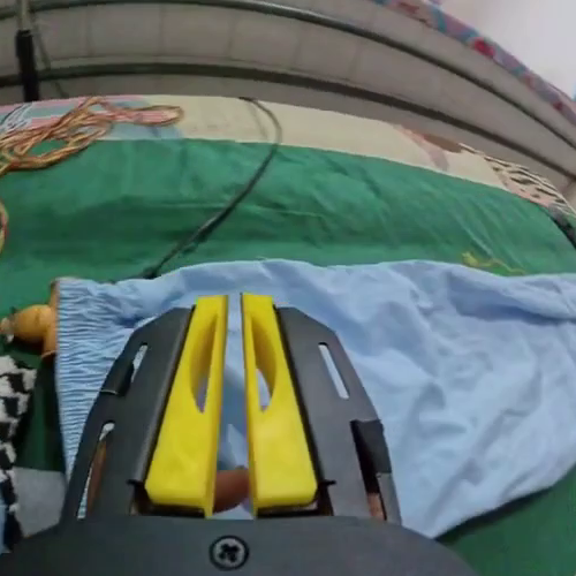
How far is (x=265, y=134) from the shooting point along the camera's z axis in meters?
0.639

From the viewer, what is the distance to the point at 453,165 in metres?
0.858

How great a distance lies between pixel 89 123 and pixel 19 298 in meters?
0.373

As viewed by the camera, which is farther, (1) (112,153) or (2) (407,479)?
(1) (112,153)

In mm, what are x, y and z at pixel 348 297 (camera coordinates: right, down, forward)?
(74, 11, 395)

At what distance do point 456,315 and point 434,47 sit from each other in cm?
137.5

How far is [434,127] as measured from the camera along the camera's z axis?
5.077ft

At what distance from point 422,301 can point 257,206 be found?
27.6 cm

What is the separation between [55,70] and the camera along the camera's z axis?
0.822 metres

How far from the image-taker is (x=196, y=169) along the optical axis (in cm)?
48.1

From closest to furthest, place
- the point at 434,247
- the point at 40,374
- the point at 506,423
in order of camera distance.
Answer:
the point at 40,374, the point at 506,423, the point at 434,247

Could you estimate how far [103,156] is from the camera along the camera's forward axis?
17.71 inches

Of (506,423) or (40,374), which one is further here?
(506,423)

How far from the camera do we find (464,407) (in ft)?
1.216

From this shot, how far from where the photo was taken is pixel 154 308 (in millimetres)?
266

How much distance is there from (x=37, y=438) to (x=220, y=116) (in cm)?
67.7

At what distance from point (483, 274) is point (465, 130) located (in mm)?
1569

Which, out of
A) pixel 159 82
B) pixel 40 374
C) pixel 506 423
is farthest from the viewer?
pixel 159 82

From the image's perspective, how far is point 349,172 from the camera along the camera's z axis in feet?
1.982

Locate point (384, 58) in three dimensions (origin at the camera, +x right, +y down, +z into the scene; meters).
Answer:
(0.446, -0.985, 1.185)

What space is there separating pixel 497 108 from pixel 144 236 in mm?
2011

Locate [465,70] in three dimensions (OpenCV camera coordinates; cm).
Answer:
(90.5, -105.1, 127.2)
